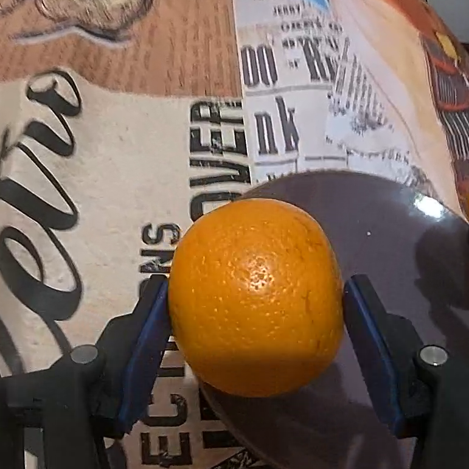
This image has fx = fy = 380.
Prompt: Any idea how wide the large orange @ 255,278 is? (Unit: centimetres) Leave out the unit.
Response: 5.1

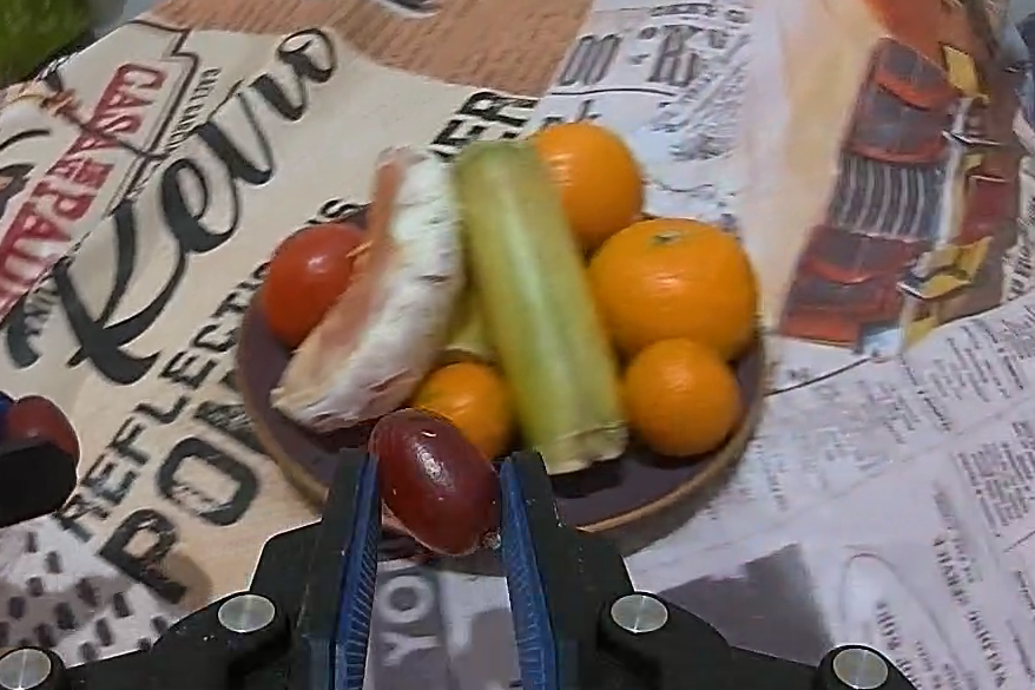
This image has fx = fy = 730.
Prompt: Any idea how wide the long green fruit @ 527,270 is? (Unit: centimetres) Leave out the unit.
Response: 3.4

